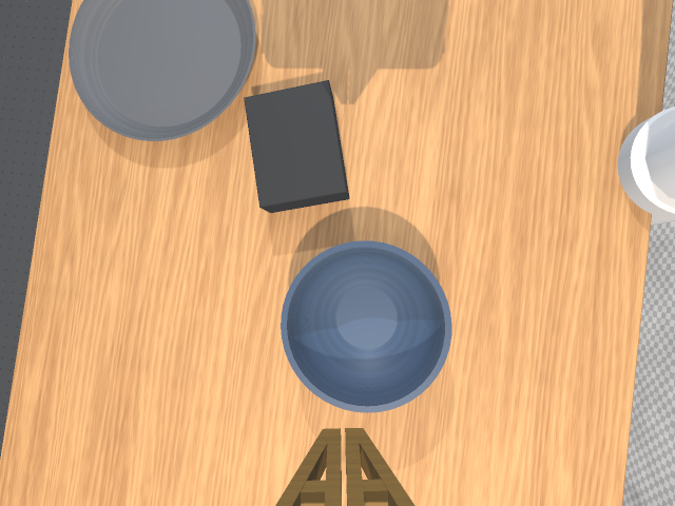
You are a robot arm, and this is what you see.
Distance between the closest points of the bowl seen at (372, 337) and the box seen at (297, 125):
4.4cm
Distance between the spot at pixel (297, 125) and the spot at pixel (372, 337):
19.3cm
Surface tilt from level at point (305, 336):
55 deg
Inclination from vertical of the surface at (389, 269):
45 deg
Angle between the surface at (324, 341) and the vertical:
54 deg
